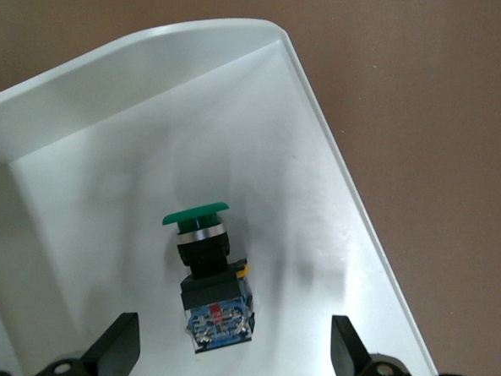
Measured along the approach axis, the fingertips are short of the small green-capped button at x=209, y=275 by 1.9 cm.
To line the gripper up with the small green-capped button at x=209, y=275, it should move 1.6 cm left and 1.9 cm up.
